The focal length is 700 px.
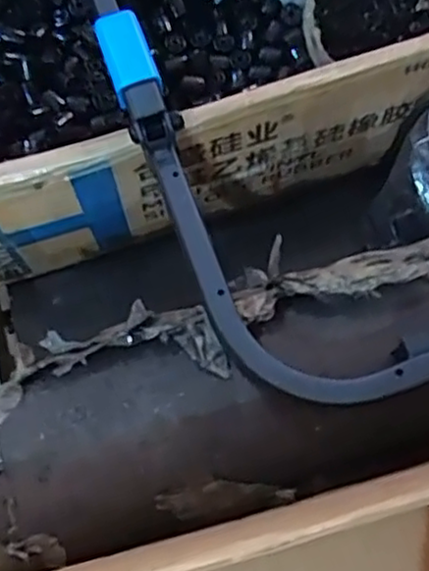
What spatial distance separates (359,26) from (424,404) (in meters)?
0.401

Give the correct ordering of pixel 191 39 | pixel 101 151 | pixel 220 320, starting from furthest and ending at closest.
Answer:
pixel 191 39 > pixel 101 151 > pixel 220 320

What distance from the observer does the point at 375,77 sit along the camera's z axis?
1.659 ft

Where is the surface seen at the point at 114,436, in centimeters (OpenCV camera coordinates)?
(-5.7, 8.5, 41.1)

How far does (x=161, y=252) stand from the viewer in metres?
0.676

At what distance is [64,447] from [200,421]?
7.9 cm

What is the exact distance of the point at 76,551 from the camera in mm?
409

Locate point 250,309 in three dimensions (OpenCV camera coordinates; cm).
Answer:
(2.2, 1.4, 43.2)

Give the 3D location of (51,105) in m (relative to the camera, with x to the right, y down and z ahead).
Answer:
(-0.147, -0.162, 0.618)

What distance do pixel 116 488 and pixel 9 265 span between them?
0.260 m

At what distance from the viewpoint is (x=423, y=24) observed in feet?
2.113

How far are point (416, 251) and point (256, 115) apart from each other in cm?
14.8

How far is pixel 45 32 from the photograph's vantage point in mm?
652

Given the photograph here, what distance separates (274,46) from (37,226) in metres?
0.291

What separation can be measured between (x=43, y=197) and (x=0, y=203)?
0.099 feet

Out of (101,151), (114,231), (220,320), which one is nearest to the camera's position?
(220,320)

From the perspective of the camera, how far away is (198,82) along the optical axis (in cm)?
63.6

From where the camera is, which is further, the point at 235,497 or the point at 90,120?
the point at 90,120

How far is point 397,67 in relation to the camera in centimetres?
50.3

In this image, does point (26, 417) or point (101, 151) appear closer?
point (26, 417)

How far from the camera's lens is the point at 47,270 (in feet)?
2.077

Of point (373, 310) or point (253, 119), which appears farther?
point (253, 119)

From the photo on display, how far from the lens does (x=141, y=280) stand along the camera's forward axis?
69.8 cm
